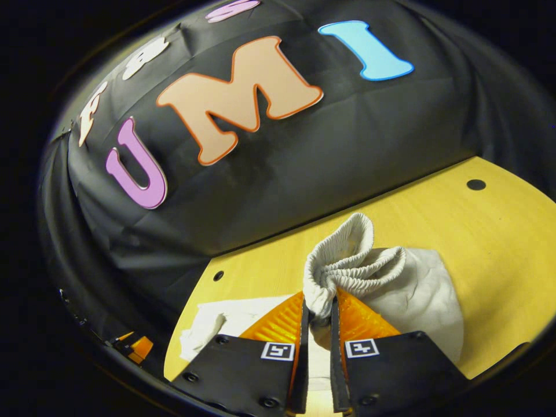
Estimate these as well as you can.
Operator: Along the camera's optical axis, how much farther is point (x=355, y=209) than point (x=381, y=103) in mm? No need to be exact. Just the number.
Robot: 158
Operator: How far away does point (x=415, y=88) sit from the point where this was shot in mm? No need to be exact. Just the number.
Robot: 291
Operator: Compute the depth difference, point (x=205, y=282) minus point (x=176, y=201). I need it in mm. No need to be exact. Just the number.
Robot: 86
